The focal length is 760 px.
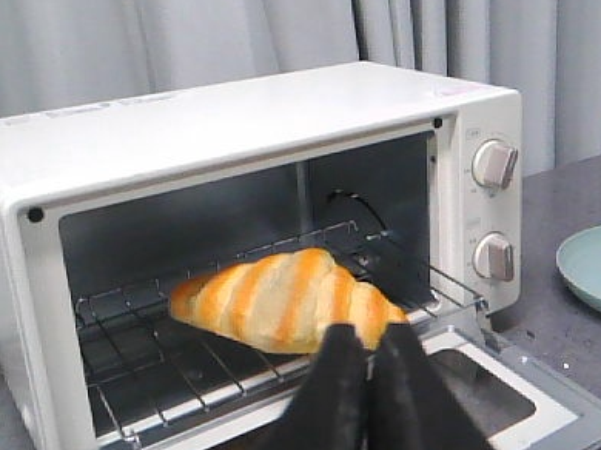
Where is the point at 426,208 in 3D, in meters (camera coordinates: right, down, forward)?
(0.094, -0.012, 0.565)

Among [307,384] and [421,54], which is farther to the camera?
[421,54]

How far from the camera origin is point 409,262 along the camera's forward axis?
59.9cm

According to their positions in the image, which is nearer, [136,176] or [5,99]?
[136,176]

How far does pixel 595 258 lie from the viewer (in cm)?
70.6

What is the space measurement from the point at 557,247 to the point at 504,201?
22.2 centimetres

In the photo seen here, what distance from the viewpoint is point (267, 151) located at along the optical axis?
0.446m

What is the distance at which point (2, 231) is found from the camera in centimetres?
39.4

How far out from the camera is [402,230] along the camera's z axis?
59.6cm

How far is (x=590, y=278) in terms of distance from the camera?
675mm

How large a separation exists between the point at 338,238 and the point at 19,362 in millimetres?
285

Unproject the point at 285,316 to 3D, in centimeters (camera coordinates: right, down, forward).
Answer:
(-0.8, 5.4, 45.8)

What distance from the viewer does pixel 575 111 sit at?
1.016 meters

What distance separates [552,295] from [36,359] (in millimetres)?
432

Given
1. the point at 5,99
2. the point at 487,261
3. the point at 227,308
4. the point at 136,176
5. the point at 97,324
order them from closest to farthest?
the point at 136,176
the point at 227,308
the point at 97,324
the point at 487,261
the point at 5,99

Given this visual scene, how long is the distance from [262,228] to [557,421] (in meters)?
0.298

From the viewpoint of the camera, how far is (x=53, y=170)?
42.4cm

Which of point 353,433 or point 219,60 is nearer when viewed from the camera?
point 353,433

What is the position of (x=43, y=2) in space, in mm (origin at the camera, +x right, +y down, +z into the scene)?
(-216, -189, 657)

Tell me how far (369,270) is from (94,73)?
1.013 feet

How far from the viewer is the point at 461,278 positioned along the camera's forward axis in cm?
56.1

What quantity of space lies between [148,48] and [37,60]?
0.332ft

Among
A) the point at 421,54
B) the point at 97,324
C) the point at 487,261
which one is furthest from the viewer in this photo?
the point at 421,54
